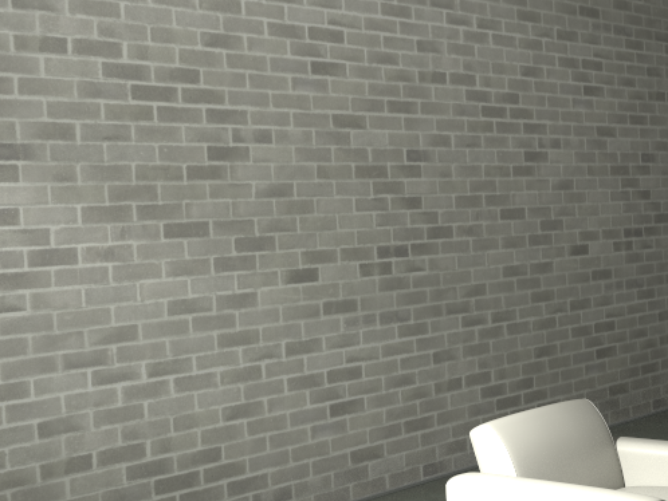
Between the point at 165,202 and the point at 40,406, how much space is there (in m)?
1.06

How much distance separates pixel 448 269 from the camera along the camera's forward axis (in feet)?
22.1

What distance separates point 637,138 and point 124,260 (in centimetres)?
429

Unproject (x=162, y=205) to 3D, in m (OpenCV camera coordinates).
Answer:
(-0.76, -0.20, 5.41)

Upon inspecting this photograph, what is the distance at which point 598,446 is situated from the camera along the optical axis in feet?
14.8

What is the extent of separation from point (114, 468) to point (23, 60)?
1754mm

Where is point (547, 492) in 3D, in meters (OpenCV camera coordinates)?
(0.71, 0.80, 3.88)

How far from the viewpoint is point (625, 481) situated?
4567 mm

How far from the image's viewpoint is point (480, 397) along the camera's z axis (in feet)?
22.7

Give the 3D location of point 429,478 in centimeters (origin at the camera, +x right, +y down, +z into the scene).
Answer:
(53, 127, 657)

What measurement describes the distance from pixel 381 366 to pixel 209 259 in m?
1.27

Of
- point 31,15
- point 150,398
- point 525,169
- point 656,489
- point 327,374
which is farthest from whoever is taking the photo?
point 525,169

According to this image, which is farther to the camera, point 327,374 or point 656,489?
point 327,374

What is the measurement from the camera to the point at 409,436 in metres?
6.49

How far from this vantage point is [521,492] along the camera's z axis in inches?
156

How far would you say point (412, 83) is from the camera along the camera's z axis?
21.6 ft

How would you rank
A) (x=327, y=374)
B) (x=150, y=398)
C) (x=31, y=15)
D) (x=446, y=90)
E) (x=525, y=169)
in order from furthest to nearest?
(x=525, y=169) → (x=446, y=90) → (x=327, y=374) → (x=150, y=398) → (x=31, y=15)

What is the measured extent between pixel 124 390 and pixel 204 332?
492 millimetres

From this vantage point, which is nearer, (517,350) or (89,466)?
(89,466)

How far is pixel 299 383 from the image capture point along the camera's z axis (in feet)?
19.5

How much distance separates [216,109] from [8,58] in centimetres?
105

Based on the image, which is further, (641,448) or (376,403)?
(376,403)

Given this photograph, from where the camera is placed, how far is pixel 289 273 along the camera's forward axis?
5913mm
